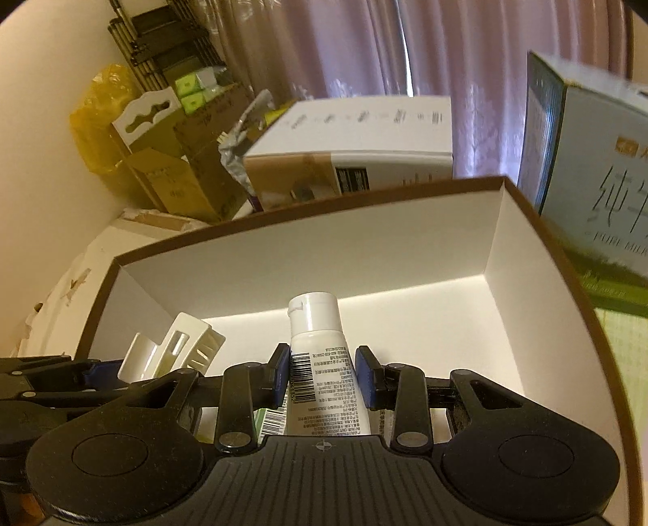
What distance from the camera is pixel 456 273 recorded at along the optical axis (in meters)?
0.256

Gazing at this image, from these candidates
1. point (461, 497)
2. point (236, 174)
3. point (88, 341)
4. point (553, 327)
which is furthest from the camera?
point (236, 174)

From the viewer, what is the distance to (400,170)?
8.11 inches

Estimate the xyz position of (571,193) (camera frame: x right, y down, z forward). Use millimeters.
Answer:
(169, -59, 148)

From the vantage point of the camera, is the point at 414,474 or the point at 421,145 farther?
the point at 421,145

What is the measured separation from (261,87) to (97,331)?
145.5 centimetres

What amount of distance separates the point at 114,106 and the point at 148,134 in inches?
11.36

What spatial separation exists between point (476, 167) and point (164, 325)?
48.80 inches

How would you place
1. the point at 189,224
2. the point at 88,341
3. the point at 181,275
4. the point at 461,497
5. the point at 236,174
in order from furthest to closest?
the point at 189,224, the point at 236,174, the point at 181,275, the point at 88,341, the point at 461,497

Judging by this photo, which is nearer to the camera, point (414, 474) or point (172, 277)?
point (414, 474)

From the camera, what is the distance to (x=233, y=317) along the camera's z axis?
0.300m

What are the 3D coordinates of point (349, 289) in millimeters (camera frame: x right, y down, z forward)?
(23, 9, 269)

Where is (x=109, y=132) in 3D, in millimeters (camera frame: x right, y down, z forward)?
(-820, -567, 845)

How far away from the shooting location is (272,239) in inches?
8.85

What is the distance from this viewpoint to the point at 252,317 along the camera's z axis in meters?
0.294

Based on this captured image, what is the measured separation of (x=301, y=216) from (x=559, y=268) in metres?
0.173

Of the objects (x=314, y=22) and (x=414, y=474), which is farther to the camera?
(x=314, y=22)

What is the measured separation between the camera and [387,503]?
0.131 feet

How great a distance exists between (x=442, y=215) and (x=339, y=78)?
1.160m

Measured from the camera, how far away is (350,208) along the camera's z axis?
8.08 inches

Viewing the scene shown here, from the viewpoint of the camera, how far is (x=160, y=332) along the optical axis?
0.911 feet

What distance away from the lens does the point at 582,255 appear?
0.178 m

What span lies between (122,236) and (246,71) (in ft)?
3.235
